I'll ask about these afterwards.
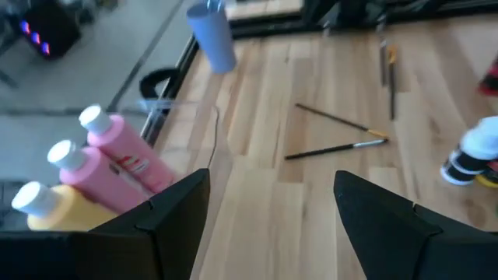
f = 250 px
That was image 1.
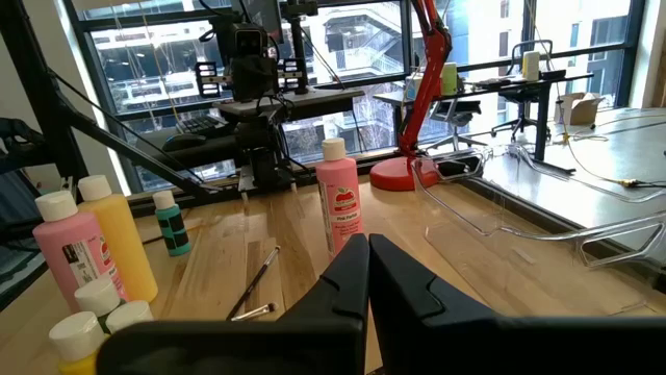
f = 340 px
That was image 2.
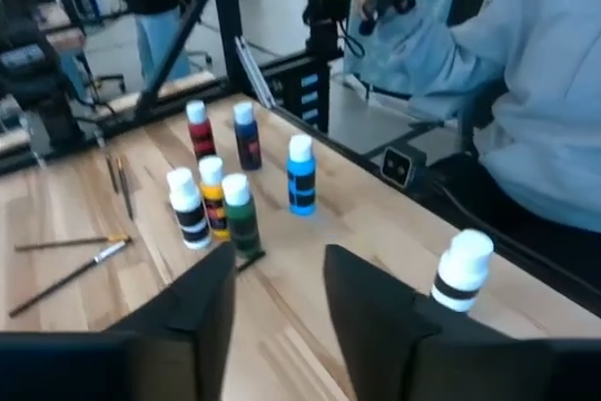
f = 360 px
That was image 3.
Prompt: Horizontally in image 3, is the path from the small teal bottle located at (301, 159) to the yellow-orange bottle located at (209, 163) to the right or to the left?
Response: left

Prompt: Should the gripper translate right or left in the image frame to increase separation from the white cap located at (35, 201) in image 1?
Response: right

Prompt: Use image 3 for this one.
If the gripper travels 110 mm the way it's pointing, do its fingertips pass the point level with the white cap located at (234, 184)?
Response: no

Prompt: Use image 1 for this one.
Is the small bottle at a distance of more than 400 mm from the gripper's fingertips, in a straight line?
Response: no

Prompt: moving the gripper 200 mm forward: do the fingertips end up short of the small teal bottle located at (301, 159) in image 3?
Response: yes

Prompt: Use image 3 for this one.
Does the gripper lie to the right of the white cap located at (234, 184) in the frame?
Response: yes

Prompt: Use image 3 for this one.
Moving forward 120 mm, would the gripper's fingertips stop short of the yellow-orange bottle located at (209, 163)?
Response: yes

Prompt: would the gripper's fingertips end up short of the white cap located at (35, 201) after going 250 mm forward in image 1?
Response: no

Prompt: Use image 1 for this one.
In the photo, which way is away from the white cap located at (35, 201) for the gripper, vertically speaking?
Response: up

